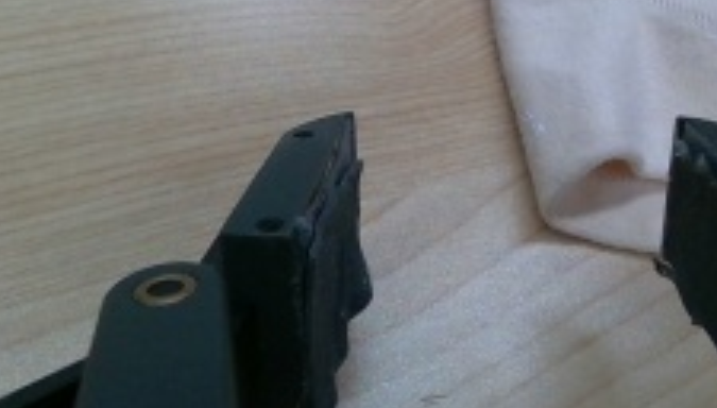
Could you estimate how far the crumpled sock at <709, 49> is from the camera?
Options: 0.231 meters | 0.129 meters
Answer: 0.129 meters
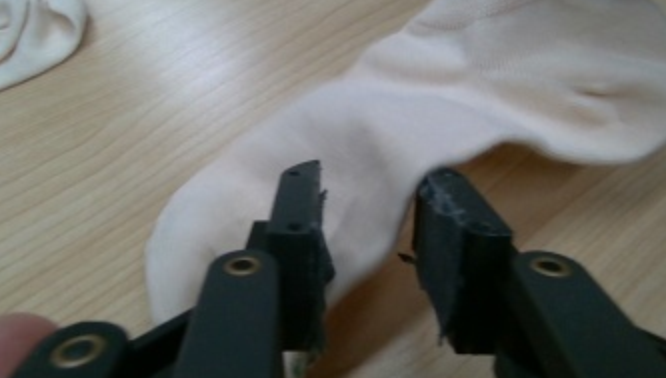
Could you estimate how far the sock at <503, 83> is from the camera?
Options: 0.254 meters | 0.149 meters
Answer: 0.149 meters
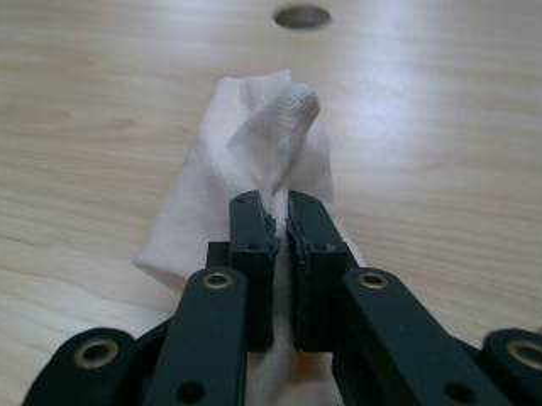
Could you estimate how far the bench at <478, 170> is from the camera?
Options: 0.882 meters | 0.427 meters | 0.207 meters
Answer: 0.207 meters
